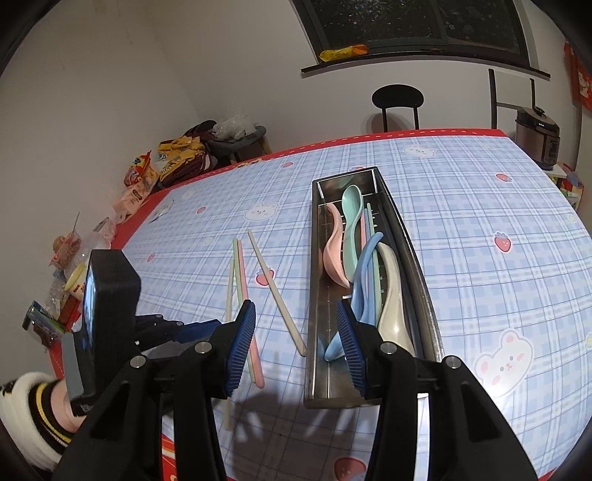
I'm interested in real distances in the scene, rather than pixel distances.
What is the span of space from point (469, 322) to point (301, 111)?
4.154 feet

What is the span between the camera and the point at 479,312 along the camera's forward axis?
5.87 inches

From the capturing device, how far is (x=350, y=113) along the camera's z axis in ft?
3.45

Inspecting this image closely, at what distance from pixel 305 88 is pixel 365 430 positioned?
131.8cm

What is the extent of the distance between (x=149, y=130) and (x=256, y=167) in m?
0.88

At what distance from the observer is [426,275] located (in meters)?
0.20

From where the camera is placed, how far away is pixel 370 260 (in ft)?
0.70

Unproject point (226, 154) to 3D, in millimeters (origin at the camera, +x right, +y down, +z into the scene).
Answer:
(-346, -472, 1067)

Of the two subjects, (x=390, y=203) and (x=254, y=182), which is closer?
(x=390, y=203)

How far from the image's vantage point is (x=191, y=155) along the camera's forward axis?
92.6cm

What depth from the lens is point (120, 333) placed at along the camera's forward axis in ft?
0.32

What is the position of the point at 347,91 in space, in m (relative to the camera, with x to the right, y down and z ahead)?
(0.279, -0.806, 0.962)

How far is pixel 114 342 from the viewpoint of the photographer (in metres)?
0.09

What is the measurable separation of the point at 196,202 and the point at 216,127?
2.584 ft

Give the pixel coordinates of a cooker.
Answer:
(537, 137)

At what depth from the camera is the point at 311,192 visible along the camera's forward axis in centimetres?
37.7

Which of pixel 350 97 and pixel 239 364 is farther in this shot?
pixel 350 97

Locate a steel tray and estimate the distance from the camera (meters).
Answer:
[426, 296], 0.147 meters

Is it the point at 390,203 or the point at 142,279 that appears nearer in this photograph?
the point at 390,203

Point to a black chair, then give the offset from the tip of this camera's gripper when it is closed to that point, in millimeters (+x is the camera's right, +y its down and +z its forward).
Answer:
(398, 100), offset (459, -682, 652)
